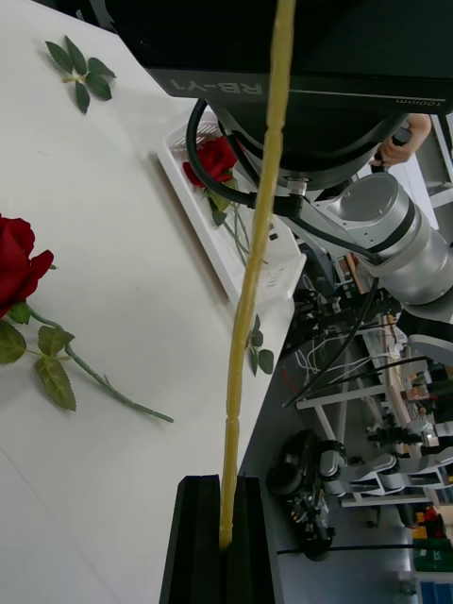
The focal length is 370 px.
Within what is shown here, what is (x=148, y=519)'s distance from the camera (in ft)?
1.29

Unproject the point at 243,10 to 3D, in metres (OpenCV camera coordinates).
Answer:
(0.005, -0.077, 0.097)

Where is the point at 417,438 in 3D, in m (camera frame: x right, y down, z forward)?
(1.043, 0.737, 1.982)

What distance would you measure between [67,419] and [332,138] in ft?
1.09

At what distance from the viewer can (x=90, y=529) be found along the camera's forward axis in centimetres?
33.4

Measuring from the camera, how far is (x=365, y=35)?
0.301 feet

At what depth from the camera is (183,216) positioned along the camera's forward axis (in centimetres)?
67.1

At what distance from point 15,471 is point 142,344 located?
206mm

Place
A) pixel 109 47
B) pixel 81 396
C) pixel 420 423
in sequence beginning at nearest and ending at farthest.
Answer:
pixel 81 396 → pixel 109 47 → pixel 420 423

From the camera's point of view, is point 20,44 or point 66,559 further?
point 20,44

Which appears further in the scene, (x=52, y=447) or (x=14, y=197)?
(x=14, y=197)

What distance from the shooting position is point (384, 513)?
12.796ft

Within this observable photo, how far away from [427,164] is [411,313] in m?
5.33

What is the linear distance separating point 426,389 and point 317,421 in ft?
2.94

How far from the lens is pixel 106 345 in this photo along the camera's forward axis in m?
0.42

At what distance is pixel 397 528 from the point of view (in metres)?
4.25

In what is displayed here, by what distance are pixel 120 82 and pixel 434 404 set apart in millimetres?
3023

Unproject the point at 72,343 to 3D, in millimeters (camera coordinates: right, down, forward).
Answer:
(-157, 43, 381)

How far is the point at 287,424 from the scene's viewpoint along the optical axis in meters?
2.55

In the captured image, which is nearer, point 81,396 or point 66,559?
point 66,559

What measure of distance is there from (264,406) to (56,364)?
214.1 centimetres

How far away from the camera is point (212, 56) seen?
10.2 centimetres

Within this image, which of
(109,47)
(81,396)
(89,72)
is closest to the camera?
(81,396)
